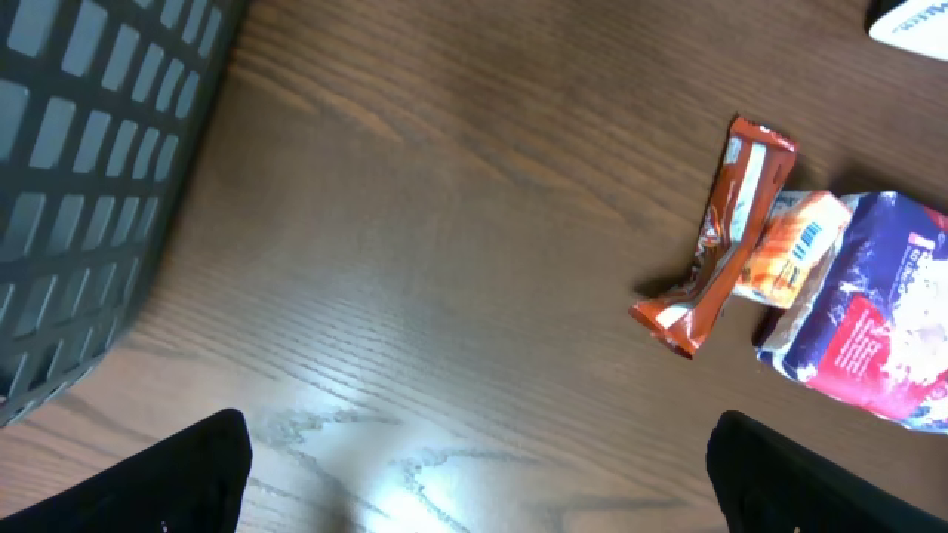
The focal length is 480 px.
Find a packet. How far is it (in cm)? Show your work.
Pixel: (676, 316)
Edges: (659, 339), (773, 132)
Apparent size = √((773 − 659)² + (339 − 132)²) = 236 px
Physical size ≈ 16.9 cm
Distance = focal length × physical size ÷ apparent size = 480 × 16.9 ÷ 236 = 34.4 cm
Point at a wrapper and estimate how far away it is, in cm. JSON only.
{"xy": [856, 341], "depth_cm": 29.7}
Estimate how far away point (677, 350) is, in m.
0.32
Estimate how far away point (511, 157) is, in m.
0.33
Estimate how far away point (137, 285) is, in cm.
30.7
